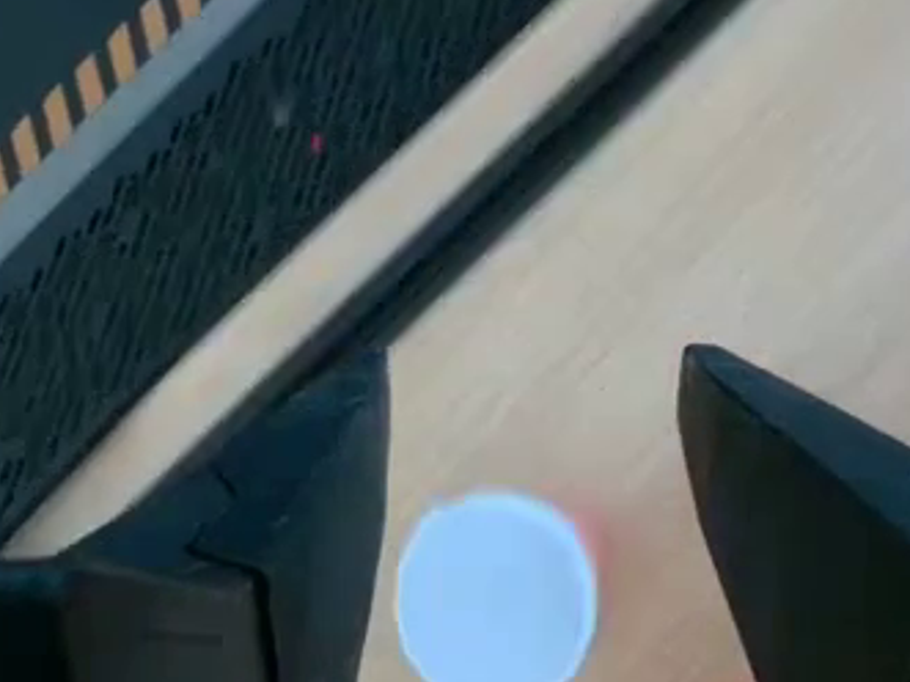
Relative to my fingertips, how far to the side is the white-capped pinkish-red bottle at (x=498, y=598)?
left: 0.004 metres

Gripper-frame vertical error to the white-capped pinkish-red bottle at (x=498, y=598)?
down: 0.028 metres

